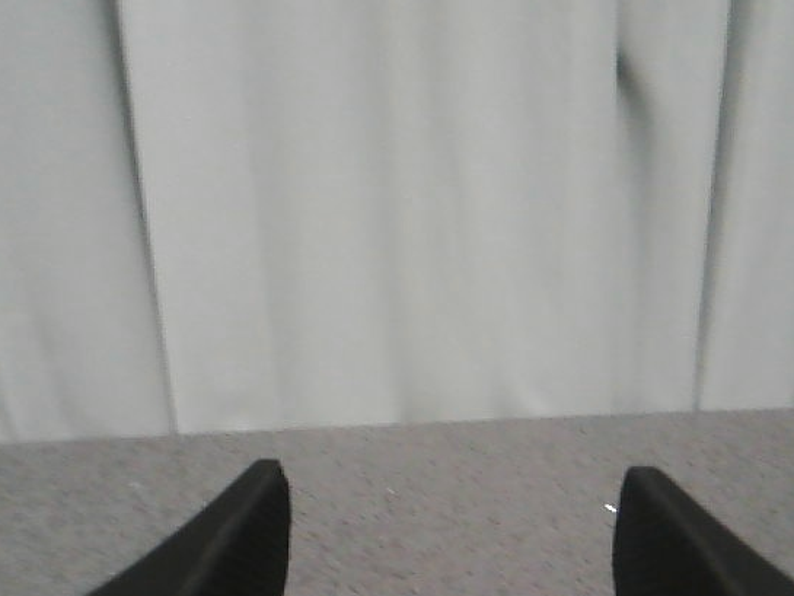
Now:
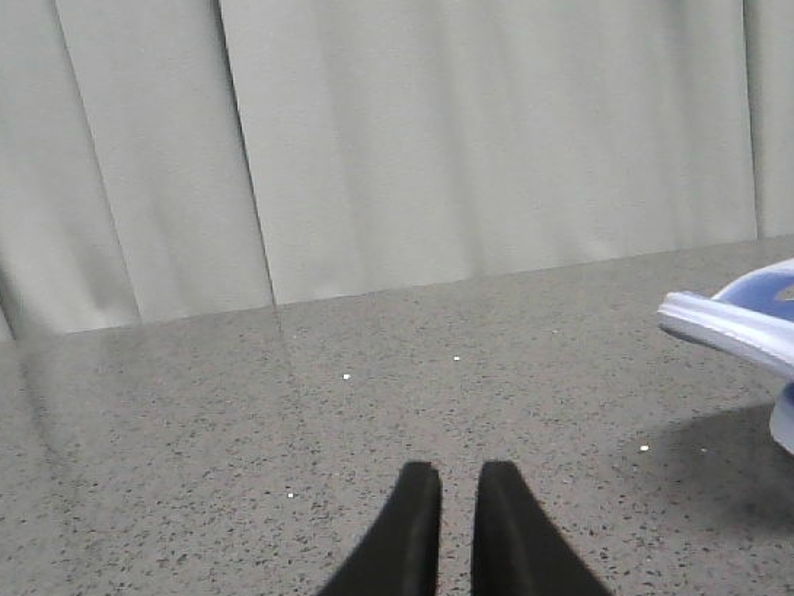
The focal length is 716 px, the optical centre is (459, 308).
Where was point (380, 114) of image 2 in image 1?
[318, 249]
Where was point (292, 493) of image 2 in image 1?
out of view
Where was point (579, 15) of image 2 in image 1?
[546, 177]
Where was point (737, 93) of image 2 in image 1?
[696, 274]
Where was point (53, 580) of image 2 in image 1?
out of view
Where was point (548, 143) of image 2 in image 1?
[497, 297]
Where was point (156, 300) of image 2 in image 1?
[34, 417]
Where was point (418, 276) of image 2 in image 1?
[341, 413]
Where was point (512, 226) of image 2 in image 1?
[447, 372]
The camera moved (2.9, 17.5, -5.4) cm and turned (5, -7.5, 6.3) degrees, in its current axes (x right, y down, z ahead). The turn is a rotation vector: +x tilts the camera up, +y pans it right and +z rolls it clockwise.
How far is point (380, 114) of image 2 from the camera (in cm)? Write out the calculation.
In image 1: (318, 249)
Lens distortion: small
With the camera's turn undone = (318, 249) rotated by (-5, 7.5, -6.3) degrees = (411, 322)
Shift in y = 322 - 114 = 208 px
Pixels from centre = 322 - 308 = 14 px
Depth = (focal length · move down - pixels from centre · move ahead) / shift = (716 · 17.5 - 14 · (-5.4)) / 208 = (12530 - (-75.6)) / 208 = 12605.6 / 208 = 60.6 cm
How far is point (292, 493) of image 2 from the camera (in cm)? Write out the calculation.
In image 1: out of view, so can't triangulate
Depth ≈ 33.8 cm
